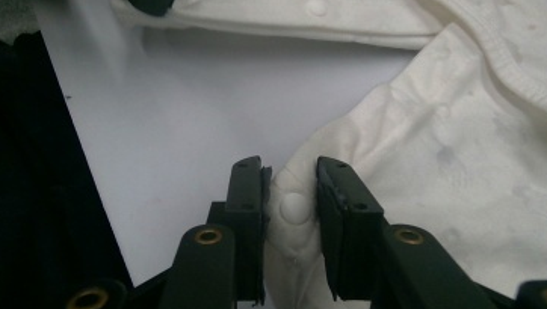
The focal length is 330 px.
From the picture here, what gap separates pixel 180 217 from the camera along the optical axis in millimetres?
123

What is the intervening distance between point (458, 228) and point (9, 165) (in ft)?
0.719

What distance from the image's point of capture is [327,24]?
0.482ft

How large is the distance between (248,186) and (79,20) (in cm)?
16.6

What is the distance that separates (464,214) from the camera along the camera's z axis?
4.06 inches

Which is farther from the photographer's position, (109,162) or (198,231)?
(109,162)

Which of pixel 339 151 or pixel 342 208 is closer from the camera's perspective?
pixel 342 208

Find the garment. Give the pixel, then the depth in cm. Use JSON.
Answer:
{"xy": [470, 156], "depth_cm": 13.2}

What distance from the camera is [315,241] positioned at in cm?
9.0

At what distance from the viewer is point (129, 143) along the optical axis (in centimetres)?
14.0

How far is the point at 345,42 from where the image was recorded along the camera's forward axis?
0.176m

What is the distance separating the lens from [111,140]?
0.462 ft

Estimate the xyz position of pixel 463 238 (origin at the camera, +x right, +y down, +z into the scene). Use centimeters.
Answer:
(5.6, 2.5, 9.8)

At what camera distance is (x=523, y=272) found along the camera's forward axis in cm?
9.6

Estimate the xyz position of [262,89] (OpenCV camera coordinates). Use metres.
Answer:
(-0.006, -0.031, 0.158)

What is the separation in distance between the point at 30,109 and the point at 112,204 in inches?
6.10

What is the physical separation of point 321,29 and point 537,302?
125 millimetres

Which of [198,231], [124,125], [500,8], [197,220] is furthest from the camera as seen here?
[500,8]
